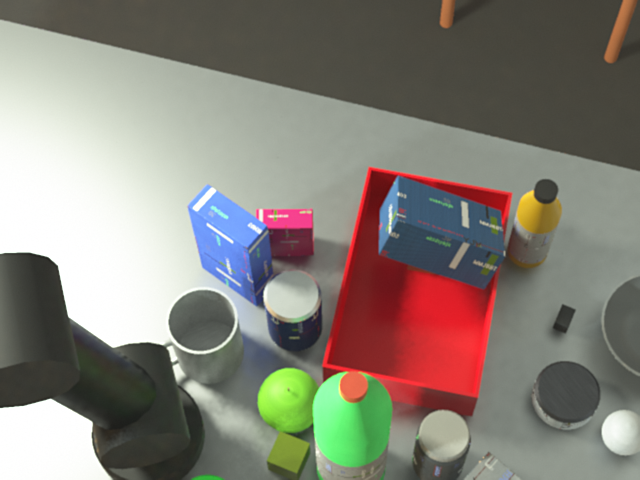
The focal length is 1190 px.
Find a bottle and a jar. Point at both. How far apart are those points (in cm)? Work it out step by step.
Bottle: at (352, 427), depth ≈ 129.1 cm
Jar: at (441, 446), depth ≈ 142.4 cm
Gap in the image plane ≈ 11.8 cm
Depth gap = 142.4 - 129.1 = 13.3 cm
Straight-line distance = sqrt(gap in the image plane^2 + depth gap^2) = sqrt(11.8^2 + 13.3^2) = 17.8 cm
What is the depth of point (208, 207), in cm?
150.2
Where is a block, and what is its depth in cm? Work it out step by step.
Pixel: (288, 456)
Edge pixels: (281, 474), (296, 438)
Apparent span = sqrt((296 - 281)^2 + (474 - 438)^2) = 39 px
True span ≈ 4.9 cm
Depth = focal length * true span / apparent span = 1190 * 4.9 / 39 = 149.5 cm
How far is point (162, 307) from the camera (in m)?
1.641
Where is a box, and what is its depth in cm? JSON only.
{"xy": [231, 244], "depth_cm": 150.5}
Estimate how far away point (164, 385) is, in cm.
141.9
